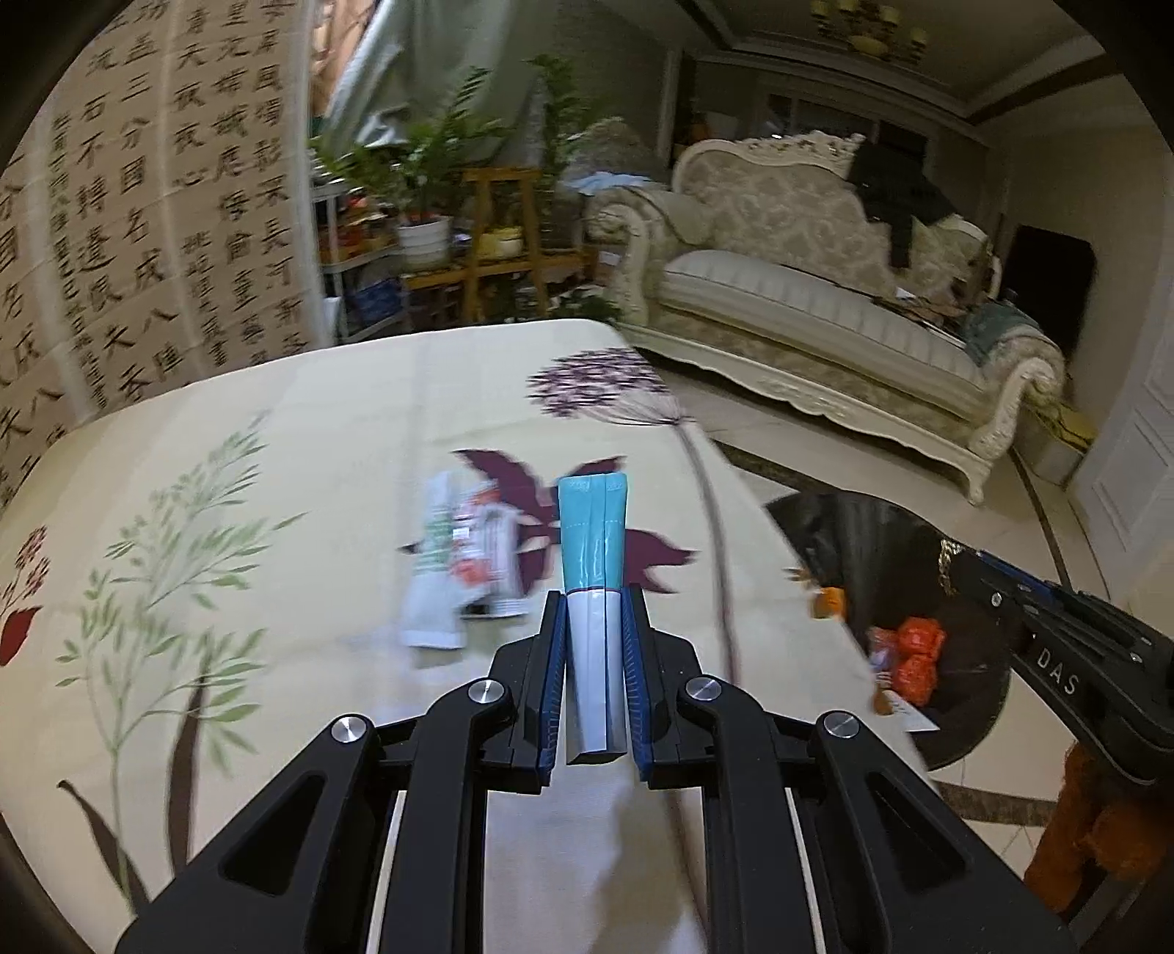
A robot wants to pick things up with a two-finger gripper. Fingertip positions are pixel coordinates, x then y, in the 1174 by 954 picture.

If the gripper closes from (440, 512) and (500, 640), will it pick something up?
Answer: No

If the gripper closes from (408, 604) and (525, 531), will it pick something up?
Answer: No

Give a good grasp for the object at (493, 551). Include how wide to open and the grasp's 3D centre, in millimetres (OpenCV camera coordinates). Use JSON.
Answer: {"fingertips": [[400, 559], [542, 555]], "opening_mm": 67, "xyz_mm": [-56, 29, 200]}

